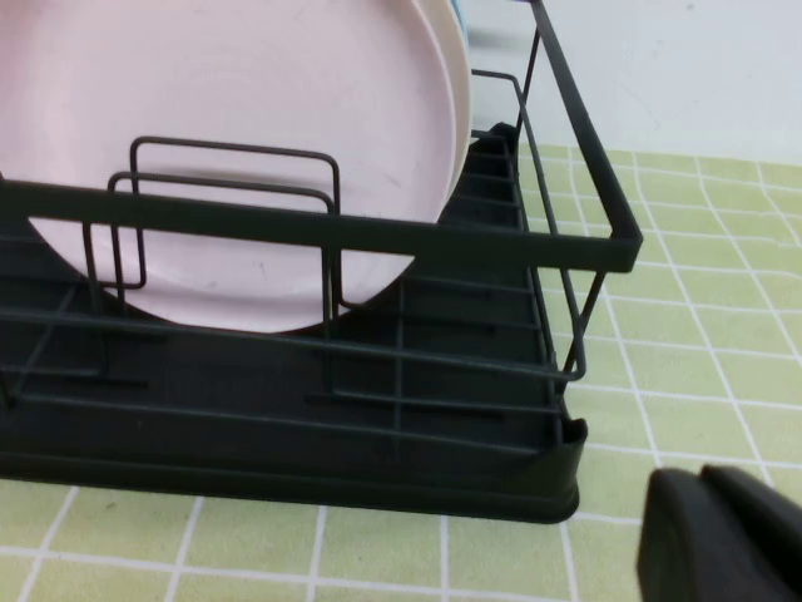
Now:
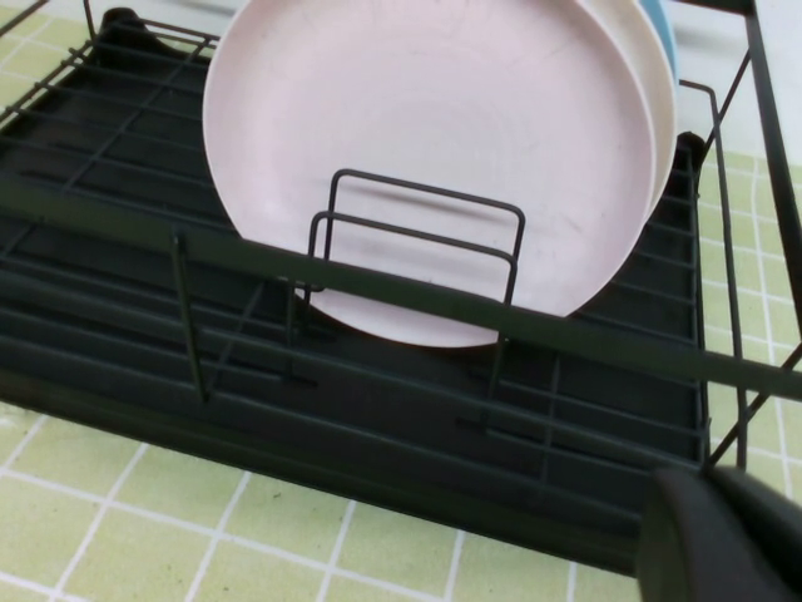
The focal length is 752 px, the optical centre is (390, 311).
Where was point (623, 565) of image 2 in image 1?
[492, 508]
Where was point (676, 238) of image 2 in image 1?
[502, 212]
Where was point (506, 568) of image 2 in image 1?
[374, 535]
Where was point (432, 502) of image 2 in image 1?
[287, 479]
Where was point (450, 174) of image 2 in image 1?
[259, 140]
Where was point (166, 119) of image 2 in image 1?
out of view
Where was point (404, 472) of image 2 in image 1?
[251, 452]
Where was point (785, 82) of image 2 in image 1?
[579, 68]
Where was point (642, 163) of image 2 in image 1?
[440, 100]
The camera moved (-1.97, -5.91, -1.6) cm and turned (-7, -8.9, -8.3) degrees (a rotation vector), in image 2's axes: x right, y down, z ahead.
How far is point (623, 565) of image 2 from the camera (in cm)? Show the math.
Same point in image 1: (492, 508)
Lens distortion: small
Without the rotation = (492, 508) rotated by (7, 8.9, 8.3) degrees = (586, 438)
Parallax in y = 438 - 565 = -127 px
Pixels from centre = 438 - 311 = 127 px
Depth = (focal length * move down - pixels from centre * move ahead) / parallax = (752 * (-5.91) - 127 * (-1.6)) / (-127) = (-4444.32 - (-203.2)) / (-127) = -4241.12 / (-127) = 33.4 cm
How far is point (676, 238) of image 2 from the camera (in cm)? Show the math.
Same point in image 1: (502, 212)
Lens distortion: small
Without the rotation = (502, 212) rotated by (7, 8.9, 8.3) degrees = (650, 138)
Parallax in y = 138 - 238 = -100 px
Pixels from centre = 138 - 311 = -173 px
Depth = (focal length * move down - pixels from centre * move ahead) / parallax = (752 * (-5.91) - (-173) * (-1.6)) / (-100) = (-4444.32 - 276.8) / (-100) = -4721.12 / (-100) = 47.2 cm
